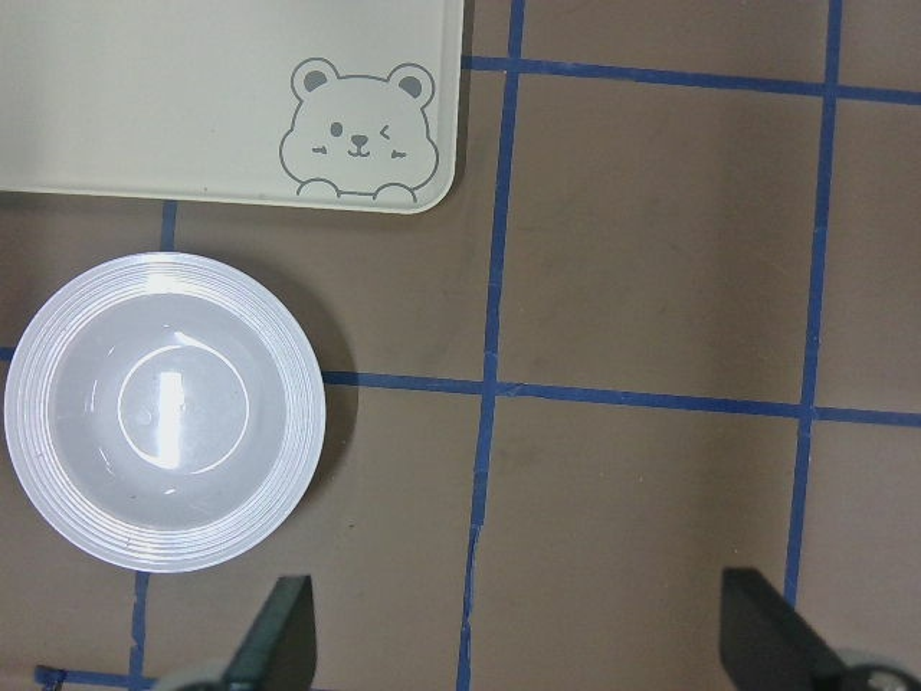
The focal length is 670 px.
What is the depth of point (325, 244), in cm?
49.4
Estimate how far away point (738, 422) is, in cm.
49.9
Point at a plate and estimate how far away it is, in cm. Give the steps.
Pixel: (28, 419)
Endpoints: (164, 254), (164, 572)
Apparent span = 572 − 254 = 318 px
Physical span ≈ 22.1 cm
Distance = focal length × physical span ÷ apparent span = 670 × 22.1 ÷ 318 = 46.6 cm
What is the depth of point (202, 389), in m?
0.491
